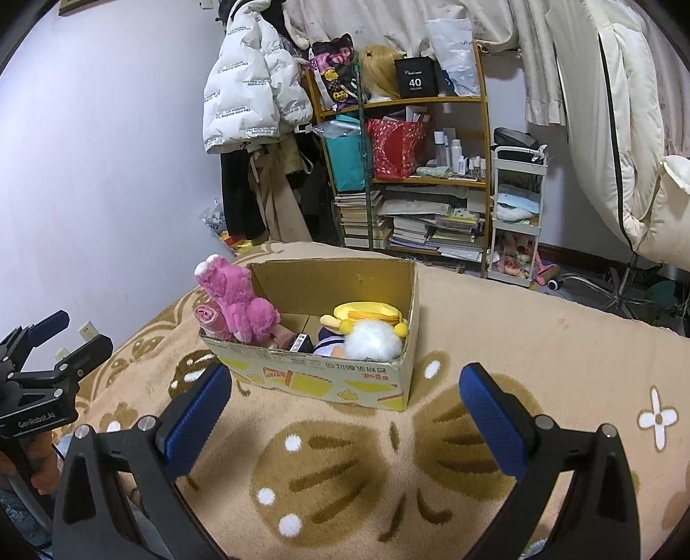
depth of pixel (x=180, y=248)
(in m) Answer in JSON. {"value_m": 1.190}
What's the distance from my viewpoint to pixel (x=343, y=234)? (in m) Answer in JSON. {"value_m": 1.302}
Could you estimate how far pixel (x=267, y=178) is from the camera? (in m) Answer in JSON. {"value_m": 1.150}
